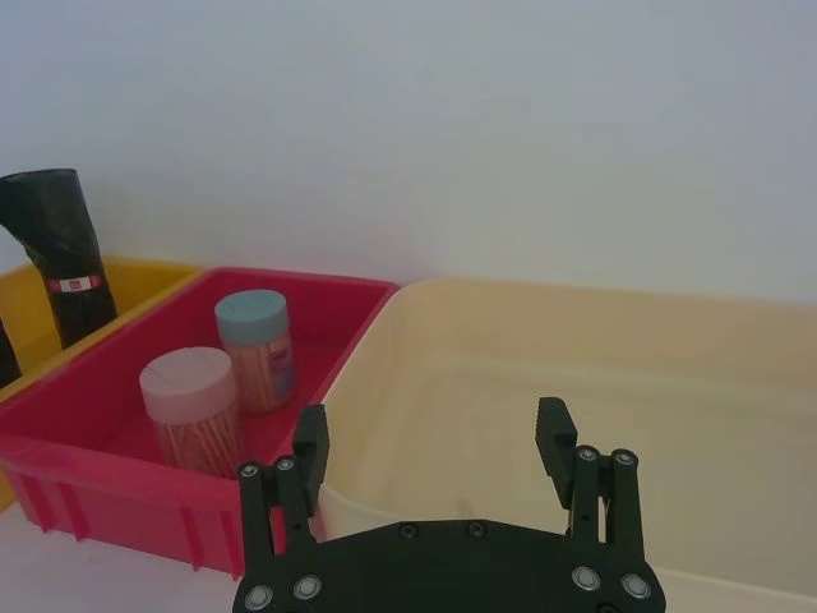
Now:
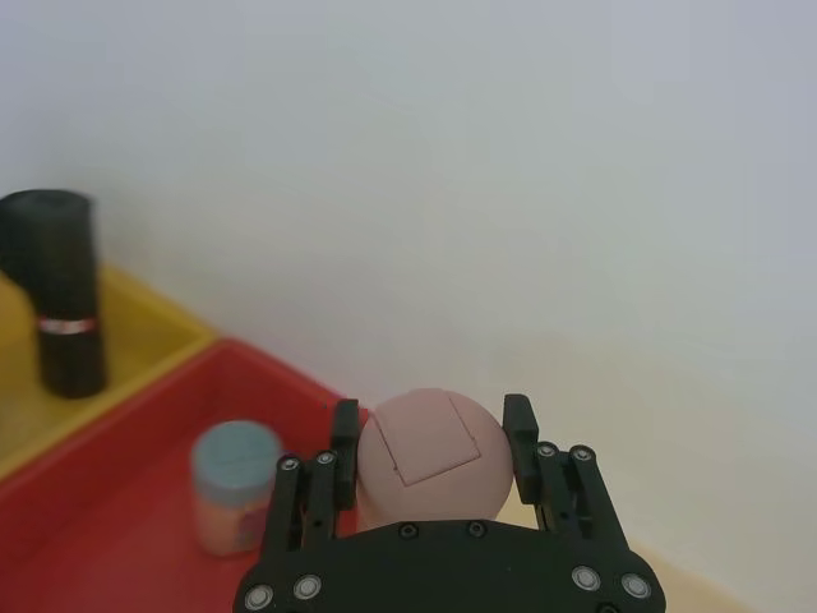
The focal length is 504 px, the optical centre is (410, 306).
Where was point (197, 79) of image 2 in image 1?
[133, 57]
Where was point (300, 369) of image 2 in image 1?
[285, 267]
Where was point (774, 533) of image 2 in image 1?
[674, 211]
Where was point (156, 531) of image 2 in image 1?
hidden
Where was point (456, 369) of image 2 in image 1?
[404, 198]
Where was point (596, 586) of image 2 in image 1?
on the gripper
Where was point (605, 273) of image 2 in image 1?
[476, 58]
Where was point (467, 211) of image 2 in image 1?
[366, 60]
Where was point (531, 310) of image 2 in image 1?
[438, 115]
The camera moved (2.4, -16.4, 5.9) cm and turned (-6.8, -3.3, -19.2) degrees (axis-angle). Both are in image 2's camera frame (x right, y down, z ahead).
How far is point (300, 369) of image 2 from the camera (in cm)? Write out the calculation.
In image 1: (285, 267)
Lens distortion: small
Corrected for the turn = (285, 267) rotated by (6.8, 3.3, 19.2) degrees = (343, 173)
Parallax in y = 173 - 369 = -196 px
Pixels from centre = 173 - 306 = -133 px
Depth = (focal length * move down - pixels from centre * move ahead) / parallax = (504 * (-16.4) - (-133) * 5.9) / (-196) = (-8265.6 - (-784.7)) / (-196) = -7480.9 / (-196) = 38.2 cm
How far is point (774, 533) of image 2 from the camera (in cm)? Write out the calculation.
In image 1: (674, 211)
Lens distortion: small
Corrected for the turn = (674, 211) rotated by (6.8, 3.3, 19.2) degrees = (745, 248)
Parallax in y = 248 - 533 = -285 px
Pixels from centre = 248 - 306 = -58 px
Depth = (focal length * move down - pixels from centre * move ahead) / parallax = (504 * (-16.4) - (-58) * 5.9) / (-285) = (-8265.6 - (-342.2)) / (-285) = -7923.4 / (-285) = 27.8 cm
